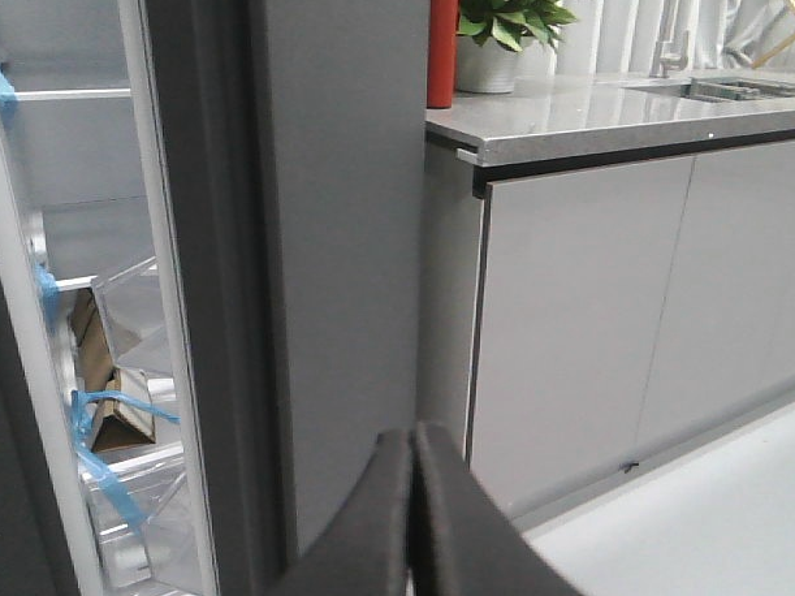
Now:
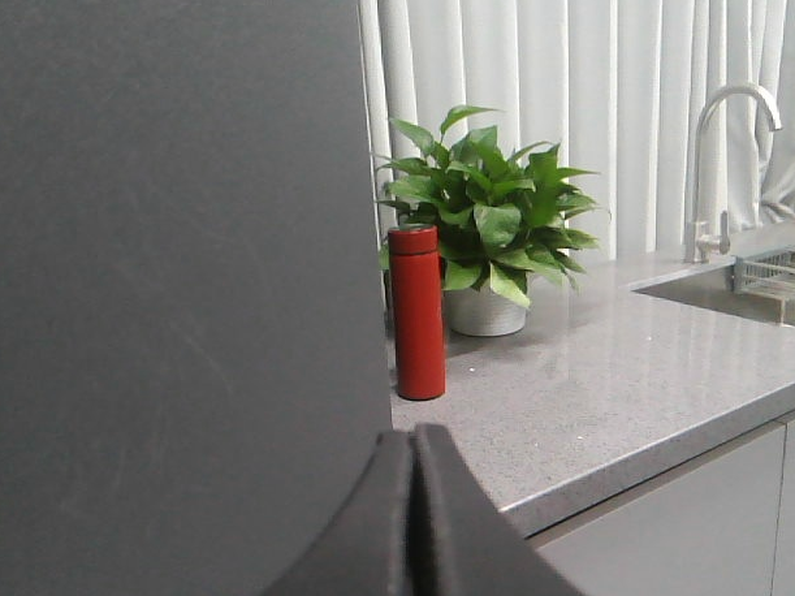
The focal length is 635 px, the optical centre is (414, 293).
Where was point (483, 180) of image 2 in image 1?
out of view
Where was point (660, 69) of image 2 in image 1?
out of view
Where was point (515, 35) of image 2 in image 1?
out of view
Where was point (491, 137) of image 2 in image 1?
out of view
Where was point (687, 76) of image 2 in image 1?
out of view
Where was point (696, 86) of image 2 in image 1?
out of view
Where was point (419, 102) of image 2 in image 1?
out of view
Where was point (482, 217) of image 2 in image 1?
out of view
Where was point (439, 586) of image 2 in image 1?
on the gripper
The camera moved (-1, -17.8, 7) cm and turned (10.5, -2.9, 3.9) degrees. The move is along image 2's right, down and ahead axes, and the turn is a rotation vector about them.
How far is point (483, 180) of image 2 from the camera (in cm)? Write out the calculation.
Match in image 1: out of view, so can't triangulate
Estimated depth ~ 95.0 cm
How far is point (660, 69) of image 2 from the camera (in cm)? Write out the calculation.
Match in image 1: out of view, so can't triangulate
Estimated depth ~ 141.1 cm
